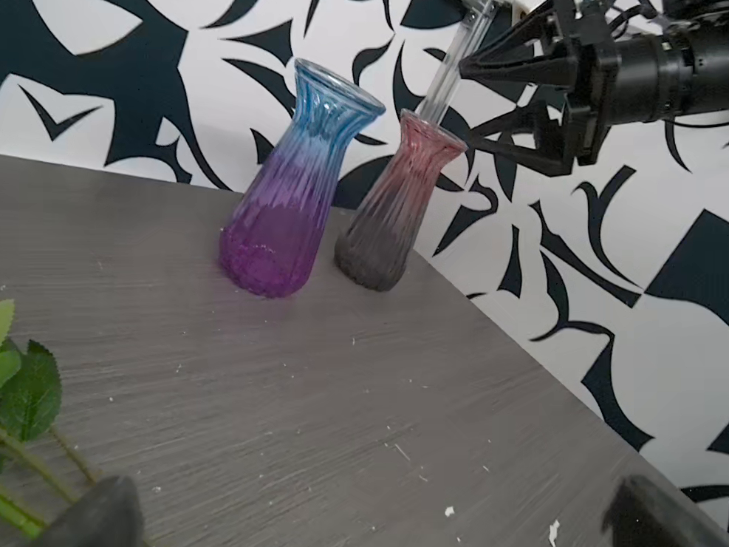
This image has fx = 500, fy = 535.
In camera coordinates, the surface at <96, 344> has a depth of 37.7cm.
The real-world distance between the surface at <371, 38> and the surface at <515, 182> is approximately 33.3cm.
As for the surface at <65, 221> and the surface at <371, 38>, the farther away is the surface at <371, 38>.
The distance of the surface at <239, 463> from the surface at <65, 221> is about 29.2cm.
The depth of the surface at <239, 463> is 35.6cm.
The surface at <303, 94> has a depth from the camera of 47.0cm.
